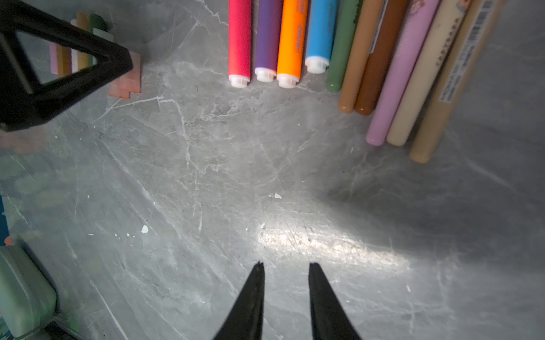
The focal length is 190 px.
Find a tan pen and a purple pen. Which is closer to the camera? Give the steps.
Tan pen: at (483, 12), depth: about 8.6 cm
Purple pen: at (269, 19), depth: about 12.3 cm
Compare the depths: 8.6 < 12.3
Closer to the camera: tan pen
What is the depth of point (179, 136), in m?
0.182
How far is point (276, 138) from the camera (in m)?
0.143
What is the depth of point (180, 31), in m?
0.168
